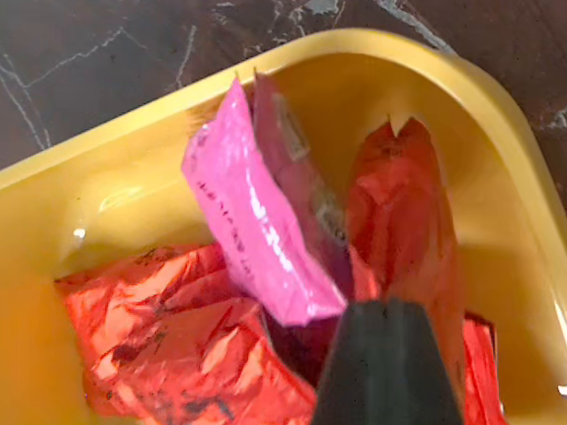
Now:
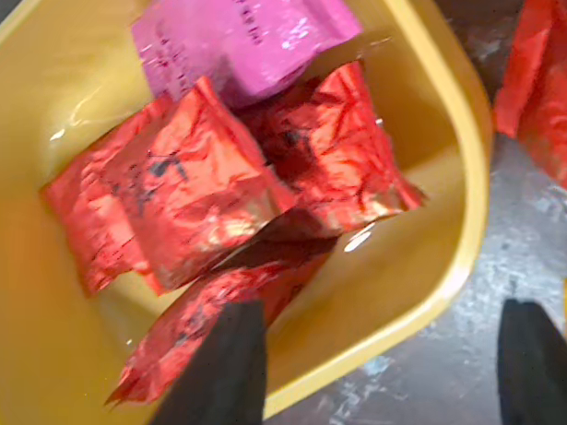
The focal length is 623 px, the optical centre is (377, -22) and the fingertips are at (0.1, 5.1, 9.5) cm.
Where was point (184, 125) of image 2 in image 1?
[237, 355]
